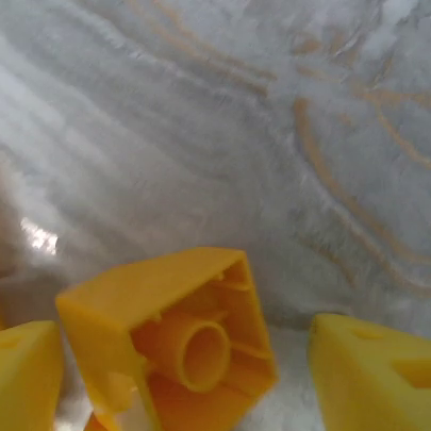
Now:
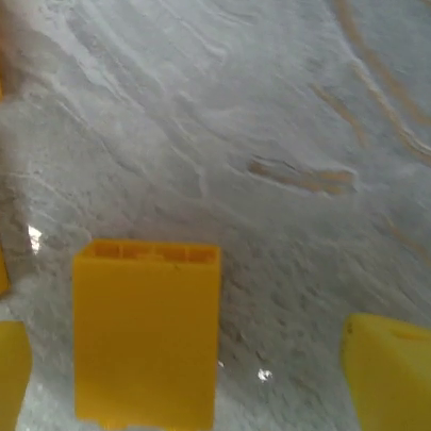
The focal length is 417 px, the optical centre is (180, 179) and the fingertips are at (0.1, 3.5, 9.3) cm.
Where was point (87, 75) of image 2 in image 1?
[74, 243]
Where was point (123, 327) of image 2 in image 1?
out of view
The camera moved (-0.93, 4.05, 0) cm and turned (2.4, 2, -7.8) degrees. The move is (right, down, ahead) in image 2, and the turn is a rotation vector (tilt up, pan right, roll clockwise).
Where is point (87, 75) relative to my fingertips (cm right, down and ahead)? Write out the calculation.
Match in image 1: (74, 243)
Lens distortion: small
With the camera's turn undone = (74, 243) rotated by (-2.4, -2, 7.8) degrees = (49, 245)
Shift in y = 245 - 75 = 170 px
Pixels from centre = 245 - 179 = 66 px
Depth = (focal length * move down - pixels from centre * move ahead) / shift = (417 * 4.05 - 66 * 0) / 170 = (1688.85 - 0) / 170 = 1688.85 / 170 = 9.9 cm
Right of the camera = (x - centre x) * depth / focal length = (87 - 180) * 9.9 / 417 = -2.2 cm
Down from the camera = (y - centre y) * depth / focal length = (75 - 179) * 9.9 / 417 = -2.5 cm
From the fingertips = (right, down, depth) - fingertips = (-2.2, -2.5, 9.9) - (0.1, 3.5, 9.3) = (-2.3, -6.0, 0.6) cm
Between the fingers? no
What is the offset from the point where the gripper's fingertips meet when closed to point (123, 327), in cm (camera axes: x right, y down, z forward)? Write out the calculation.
Match in image 1: out of view, so can't triangulate
Estimated depth ~ 8.9 cm
Right of the camera = (x - centre x) * depth / focal length = (123 - 180) * 8.9 / 417 = -1.2 cm
Down from the camera = (y - centre y) * depth / focal length = (327 - 179) * 8.9 / 417 = 3.2 cm
From the fingertips = (right, down, depth) - fingertips = (-1.2, 3.2, 8.9) - (0.1, 3.5, 9.3) = (-1.3, -0.3, -0.4) cm
Between the fingers? yes
